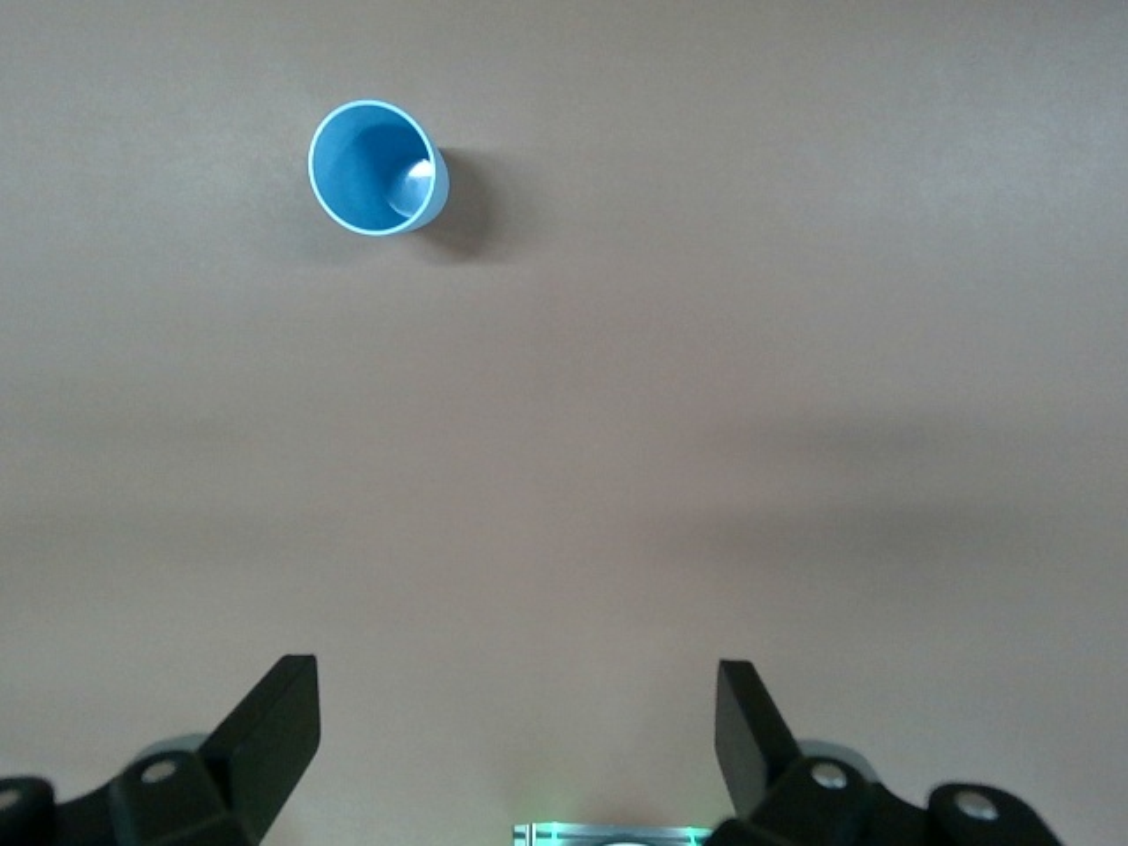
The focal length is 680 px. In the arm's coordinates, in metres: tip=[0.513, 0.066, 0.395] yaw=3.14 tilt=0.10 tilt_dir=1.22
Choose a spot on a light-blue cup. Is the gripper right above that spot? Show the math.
Light-blue cup: at (378, 171)
Where the gripper would land: (567, 395)
Gap right in the image ≈ -0.137 m
Gap up in the image ≈ 0.173 m
Image right, in the arm's axes = (cos(yaw), sin(yaw)) = (cos(3.14), sin(3.14)) = (-1.000, 0.002)
Image up, in the arm's axes = (-sin(yaw), cos(yaw)) = (-0.002, -1.000)
Move = gap right · image right + gap up · image up = -0.137 · (-1.000, 0.002) + 0.173 · (-0.002, -1.000) = (0.137, -0.173) m
Target = tip + move = (0.513, 0.066) + (0.137, -0.173) = (0.650, -0.107) m
Length of the move = √(0.137² + (-0.173)²) = 0.221 m
Lined up (within 0.02 m)? 0.221 ≥ 0.02, so no
